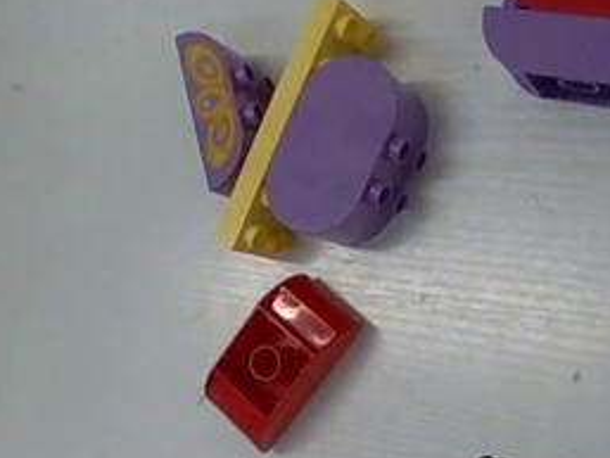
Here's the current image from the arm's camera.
[request] Reading the picture like a line of English text, which of the purple block at pixel (350, 153) or the purple brick at pixel (229, 93) would you reach last?
(1) the purple block
(2) the purple brick
[reply] (1)
[request] Which arrow key, left or right, moves a cursor on this image from the purple block at pixel (350, 153) toward the purple brick at pixel (229, 93)?
(1) right
(2) left
[reply] (2)
